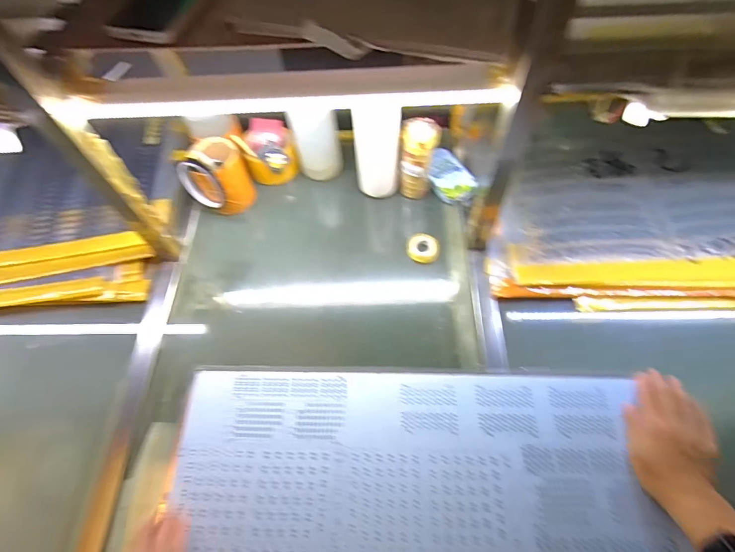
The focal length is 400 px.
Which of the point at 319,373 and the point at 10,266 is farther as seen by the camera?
the point at 10,266

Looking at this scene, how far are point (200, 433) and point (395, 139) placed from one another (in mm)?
508

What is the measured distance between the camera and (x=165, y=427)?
53.6cm

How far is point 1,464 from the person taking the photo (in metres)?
0.623

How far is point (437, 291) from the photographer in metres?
0.619

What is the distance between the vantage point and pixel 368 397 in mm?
540

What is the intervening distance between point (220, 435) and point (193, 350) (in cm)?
12.9

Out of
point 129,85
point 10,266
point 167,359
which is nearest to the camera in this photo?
point 129,85

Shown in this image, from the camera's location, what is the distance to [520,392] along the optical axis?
1.763 feet

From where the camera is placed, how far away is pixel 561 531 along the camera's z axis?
460 millimetres

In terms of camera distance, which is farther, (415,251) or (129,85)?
(415,251)

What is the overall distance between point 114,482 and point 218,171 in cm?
45.0

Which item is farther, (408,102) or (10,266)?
(10,266)

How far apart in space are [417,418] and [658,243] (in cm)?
48.6

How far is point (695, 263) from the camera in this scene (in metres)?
0.614

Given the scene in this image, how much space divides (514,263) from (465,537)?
38.1 cm

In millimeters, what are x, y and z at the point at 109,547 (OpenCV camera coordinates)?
(-307, 322, 470)

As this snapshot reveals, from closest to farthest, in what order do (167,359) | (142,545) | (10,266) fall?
(142,545) → (167,359) → (10,266)

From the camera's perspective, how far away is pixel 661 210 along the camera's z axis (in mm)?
638

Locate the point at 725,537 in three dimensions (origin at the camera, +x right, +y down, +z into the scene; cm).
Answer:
(33.9, 24.7, 37.5)

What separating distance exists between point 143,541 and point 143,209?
41.6 centimetres

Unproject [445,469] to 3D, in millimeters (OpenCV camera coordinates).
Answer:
(97, 241, 495)

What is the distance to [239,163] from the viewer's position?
25.92 inches
